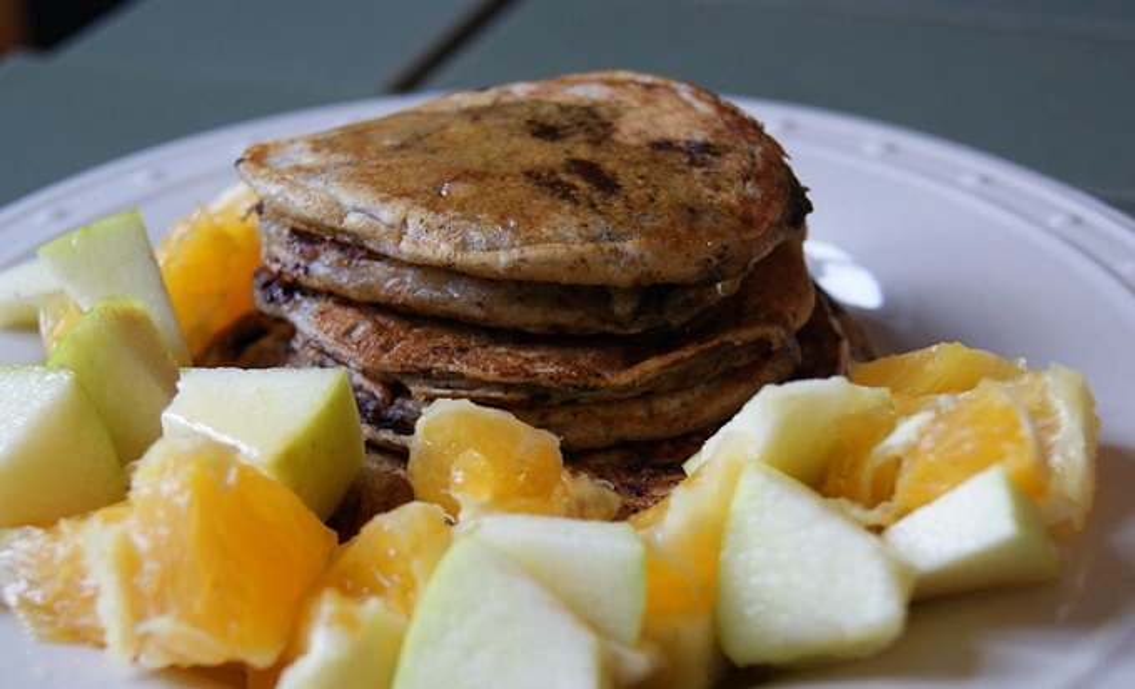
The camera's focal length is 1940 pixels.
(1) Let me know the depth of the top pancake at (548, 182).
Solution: Estimated at 0.314m.
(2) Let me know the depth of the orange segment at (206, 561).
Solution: Estimated at 0.261m.
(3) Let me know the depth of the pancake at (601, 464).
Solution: Estimated at 0.315m.
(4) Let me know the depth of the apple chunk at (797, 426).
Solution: Estimated at 0.279m.
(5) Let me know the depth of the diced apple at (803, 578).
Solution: Estimated at 0.260m.
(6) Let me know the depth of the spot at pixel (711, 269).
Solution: Estimated at 0.305m.
